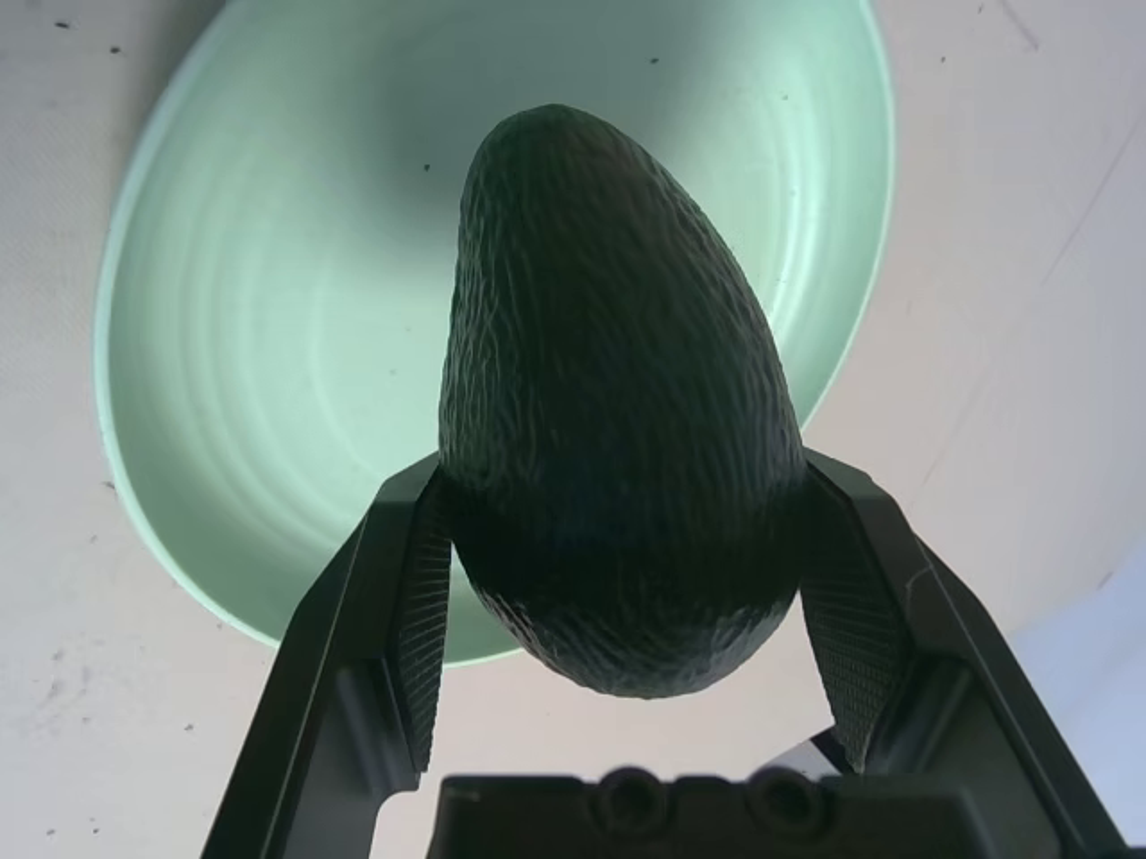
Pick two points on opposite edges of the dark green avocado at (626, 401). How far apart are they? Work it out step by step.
Real size ≈ 5.3 cm
Edge pixels: (441, 401), (788, 401)
Size in the image = 788 - 441 = 347 px
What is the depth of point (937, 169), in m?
0.219
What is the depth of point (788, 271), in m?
0.207
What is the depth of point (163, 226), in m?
0.132
